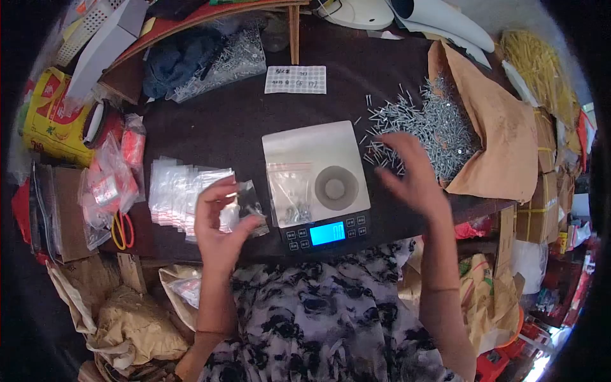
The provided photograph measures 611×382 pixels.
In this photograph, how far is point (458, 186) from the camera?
32.7 centimetres

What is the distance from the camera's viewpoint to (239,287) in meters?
0.410

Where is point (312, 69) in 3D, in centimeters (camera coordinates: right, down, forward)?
(1.5, -25.8, 36.2)

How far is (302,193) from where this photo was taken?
1.025 feet

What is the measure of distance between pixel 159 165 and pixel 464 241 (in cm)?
117.7

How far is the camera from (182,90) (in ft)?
1.115

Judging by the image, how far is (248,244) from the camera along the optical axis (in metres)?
0.411

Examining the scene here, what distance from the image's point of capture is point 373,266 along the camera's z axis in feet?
1.295

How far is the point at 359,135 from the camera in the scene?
1.176ft

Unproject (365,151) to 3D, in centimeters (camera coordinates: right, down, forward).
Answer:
(11.3, -7.4, 35.8)

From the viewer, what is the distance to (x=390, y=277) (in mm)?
354

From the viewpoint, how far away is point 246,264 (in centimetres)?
41.1

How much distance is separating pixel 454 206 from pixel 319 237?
0.312 m

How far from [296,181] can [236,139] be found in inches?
6.06

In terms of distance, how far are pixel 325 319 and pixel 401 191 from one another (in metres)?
0.216

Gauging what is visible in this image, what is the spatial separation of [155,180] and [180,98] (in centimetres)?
19.4

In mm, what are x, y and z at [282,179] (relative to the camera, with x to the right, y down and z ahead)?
(-36, -15, 304)
